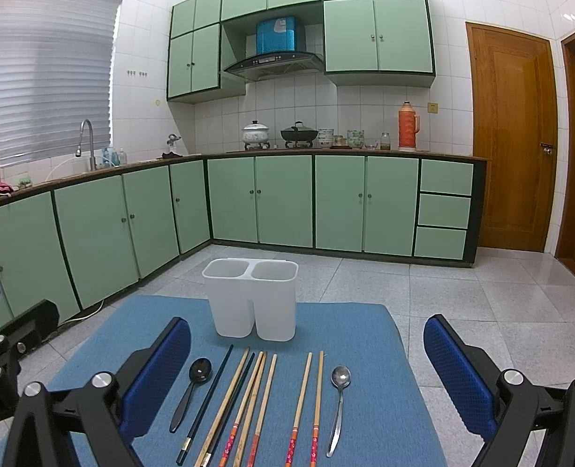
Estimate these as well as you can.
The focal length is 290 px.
From where the picture was taken, the silver spoon at (339, 404) is about 0.32m away.
The holder at (251, 297) lies at roughly 0.44m from the camera.
The picture puts point (355, 217) at a depth of 1.96m.
As for the mat at (368, 385) and point (313, 248), the farther away is point (313, 248).
Looking at point (490, 229) and point (104, 170), what sits nearer the lens is point (104, 170).
The estimated depth of point (450, 119) from the camera is 1.96m.
The actual distance between point (104, 170) and the holder at (251, 297) is close to 1.45m.
distance from the silver spoon at (339, 404) to the mat at (368, 385) is roughly 0.05m
